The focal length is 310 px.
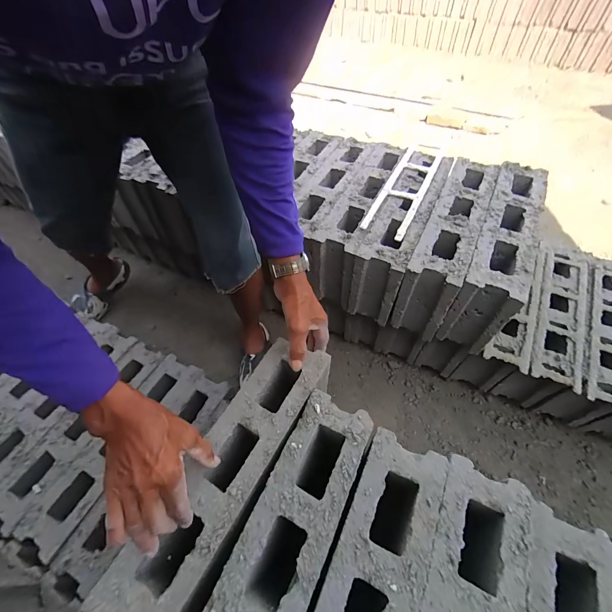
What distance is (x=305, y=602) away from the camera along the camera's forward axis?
1.063 feet

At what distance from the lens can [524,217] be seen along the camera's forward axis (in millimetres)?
618

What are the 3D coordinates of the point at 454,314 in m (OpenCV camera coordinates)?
(0.287, 0.016, 0.596)

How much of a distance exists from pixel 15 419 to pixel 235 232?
665 mm

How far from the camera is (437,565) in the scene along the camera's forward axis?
33.8 centimetres

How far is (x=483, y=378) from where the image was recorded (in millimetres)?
779

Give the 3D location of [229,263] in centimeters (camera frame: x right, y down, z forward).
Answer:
(-13.8, -7.5, 55.5)

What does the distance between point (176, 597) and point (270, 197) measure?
469 mm

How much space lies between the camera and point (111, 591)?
0.337m

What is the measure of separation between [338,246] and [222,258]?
223 mm

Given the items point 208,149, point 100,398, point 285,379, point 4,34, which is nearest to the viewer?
point 4,34

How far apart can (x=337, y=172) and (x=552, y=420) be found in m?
0.863

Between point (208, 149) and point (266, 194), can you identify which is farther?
point (208, 149)

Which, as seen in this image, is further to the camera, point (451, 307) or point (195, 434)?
point (451, 307)

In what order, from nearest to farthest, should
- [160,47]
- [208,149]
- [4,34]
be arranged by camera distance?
1. [4,34]
2. [160,47]
3. [208,149]

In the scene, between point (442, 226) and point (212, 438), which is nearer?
point (212, 438)

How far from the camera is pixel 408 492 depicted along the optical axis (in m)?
0.375

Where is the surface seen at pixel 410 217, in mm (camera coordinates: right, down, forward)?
(213, -181, 631)

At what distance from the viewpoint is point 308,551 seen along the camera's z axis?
0.347 m

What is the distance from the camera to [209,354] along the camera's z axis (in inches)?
41.28

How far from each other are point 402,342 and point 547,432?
1.487 ft

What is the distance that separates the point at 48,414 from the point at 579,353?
46.05 inches

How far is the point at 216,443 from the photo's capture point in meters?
0.423
